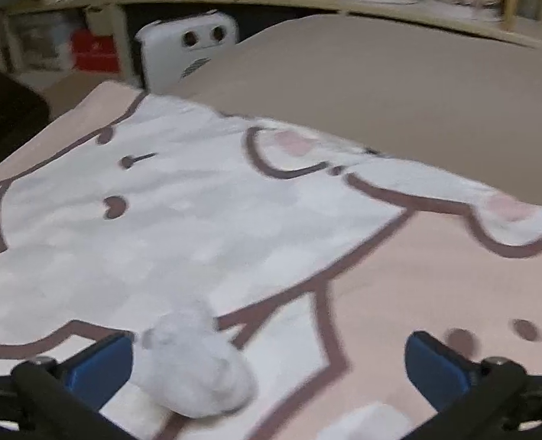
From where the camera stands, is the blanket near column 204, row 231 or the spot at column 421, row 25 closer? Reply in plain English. In the comparison between the blanket near column 204, row 231 and the spot at column 421, row 25, the closer to the camera is the blanket near column 204, row 231.
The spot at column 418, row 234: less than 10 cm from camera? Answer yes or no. No
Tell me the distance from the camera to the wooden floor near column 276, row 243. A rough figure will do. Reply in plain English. This photo doesn't show any wooden floor.
